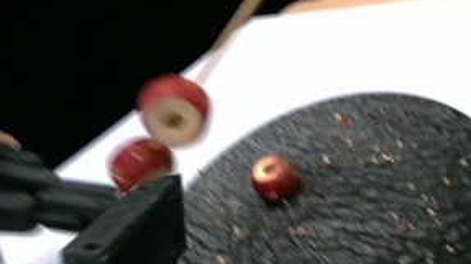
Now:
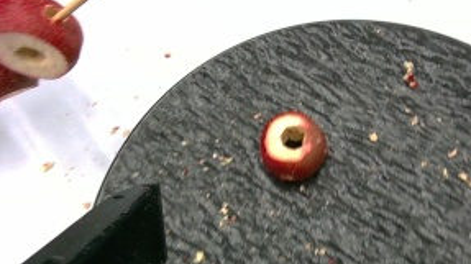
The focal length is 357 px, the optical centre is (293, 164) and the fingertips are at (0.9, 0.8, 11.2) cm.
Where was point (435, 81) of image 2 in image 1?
[356, 118]
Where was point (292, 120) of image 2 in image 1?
[269, 159]
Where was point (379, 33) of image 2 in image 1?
[318, 107]
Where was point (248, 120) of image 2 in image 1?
[248, 178]
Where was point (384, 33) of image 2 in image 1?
[321, 106]
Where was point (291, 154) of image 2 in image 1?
[269, 176]
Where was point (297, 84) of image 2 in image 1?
[275, 151]
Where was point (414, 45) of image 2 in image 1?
[339, 105]
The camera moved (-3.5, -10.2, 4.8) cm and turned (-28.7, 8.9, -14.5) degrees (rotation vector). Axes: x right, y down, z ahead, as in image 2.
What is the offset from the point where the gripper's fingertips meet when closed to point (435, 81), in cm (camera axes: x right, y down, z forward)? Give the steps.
Same point in image 1: (356, 118)
Lens distortion: small
Without the rotation = (356, 118) rotated by (28.7, -8.9, 14.5) degrees = (344, -75)
Parallax in y = -75 - 81 = -156 px
Pixels from centre = -75 - 164 = -239 px
Depth = (focal length × move down - pixels from centre × move ahead) / parallax = (357 × (-10.2) - (-239) × 4.8) / (-156) = (-3641.4 - (-1147.2)) / (-156) = -2494.2 / (-156) = 16.0 cm
Right of the camera = (x - centre x) × depth / focal length = (435 - 293) × 16.0 / 357 = 6.4 cm
Down from the camera = (y - centre y) × depth / focal length = (81 - 164) × 16.0 / 357 = -3.7 cm
From the fingertips = (right, down, depth) - fingertips = (6.4, -3.7, 16.0) - (0.9, 0.8, 11.2) = (5.5, -4.5, 4.8) cm
Is that point where the fingertips would close? no
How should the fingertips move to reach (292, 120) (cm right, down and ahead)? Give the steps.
Same point in image 1: (269, 159)
Lens distortion: small
Without the rotation = (269, 159) rotated by (28.7, -8.9, 14.5) degrees = (232, -54)
Parallax in y = -54 - 120 = -174 px
Pixels from centre = -54 - 164 = -218 px
Depth = (focal length × move down - pixels from centre × move ahead) / parallax = (357 × (-10.2) - (-218) × 4.8) / (-174) = (-3641.4 - (-1046.4)) / (-174) = -2595 / (-174) = 14.9 cm
Right of the camera = (x - centre x) × depth / focal length = (292 - 293) × 14.9 / 357 = 0.0 cm
Down from the camera = (y - centre y) × depth / focal length = (120 - 164) × 14.9 / 357 = -1.8 cm
From the fingertips = (right, down, depth) - fingertips = (0.0, -1.8, 14.9) - (0.9, 0.8, 11.2) = (-0.9, -2.6, 3.7) cm
Is that point where the fingertips would close? no
